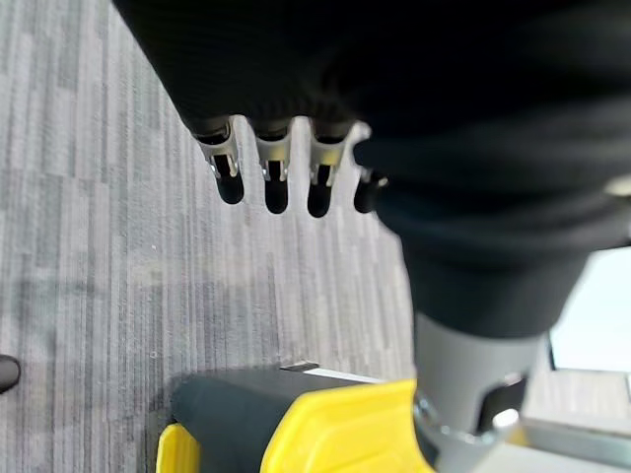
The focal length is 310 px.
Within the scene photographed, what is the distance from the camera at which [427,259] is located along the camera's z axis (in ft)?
0.206

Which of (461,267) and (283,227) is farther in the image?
(283,227)

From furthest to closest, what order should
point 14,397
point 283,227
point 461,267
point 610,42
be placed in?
point 283,227 > point 14,397 > point 461,267 > point 610,42

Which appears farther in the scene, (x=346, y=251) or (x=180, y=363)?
(x=346, y=251)

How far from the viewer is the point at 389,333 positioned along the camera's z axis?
1.021 meters

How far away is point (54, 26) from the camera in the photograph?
58.5 centimetres

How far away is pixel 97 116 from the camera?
23.80 inches

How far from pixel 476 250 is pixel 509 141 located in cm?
1.9

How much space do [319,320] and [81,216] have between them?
0.579 metres

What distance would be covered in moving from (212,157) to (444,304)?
130 millimetres

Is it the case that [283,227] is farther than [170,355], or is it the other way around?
[283,227]

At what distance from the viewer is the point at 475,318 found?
6.6 centimetres

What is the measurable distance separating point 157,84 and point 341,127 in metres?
0.766

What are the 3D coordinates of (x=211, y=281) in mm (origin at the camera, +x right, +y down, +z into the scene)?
(-245, 59, 682)

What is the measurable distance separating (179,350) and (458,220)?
68.2 centimetres

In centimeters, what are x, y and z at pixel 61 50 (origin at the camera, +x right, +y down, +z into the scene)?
(-50.1, -39.3, 58.7)

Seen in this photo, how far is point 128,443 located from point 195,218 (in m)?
0.446

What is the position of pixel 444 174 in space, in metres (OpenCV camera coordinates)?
(0.020, -0.013, 0.050)

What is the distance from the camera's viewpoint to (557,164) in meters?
0.043

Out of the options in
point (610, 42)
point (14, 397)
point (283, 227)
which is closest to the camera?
point (610, 42)

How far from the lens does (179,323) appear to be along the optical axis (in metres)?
0.634

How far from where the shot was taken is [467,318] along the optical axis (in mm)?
67

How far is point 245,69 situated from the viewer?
0.198 feet
